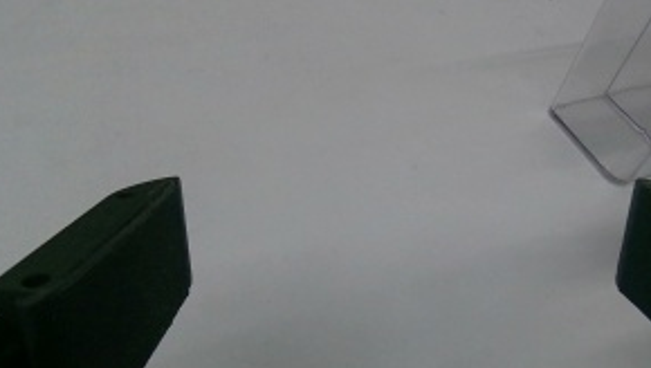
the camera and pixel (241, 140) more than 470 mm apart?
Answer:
No
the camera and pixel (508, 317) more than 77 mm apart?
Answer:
Yes
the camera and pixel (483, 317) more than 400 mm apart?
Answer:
No
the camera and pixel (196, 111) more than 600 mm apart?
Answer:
No
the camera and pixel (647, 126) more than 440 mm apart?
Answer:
No
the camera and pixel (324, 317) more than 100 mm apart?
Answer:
Yes
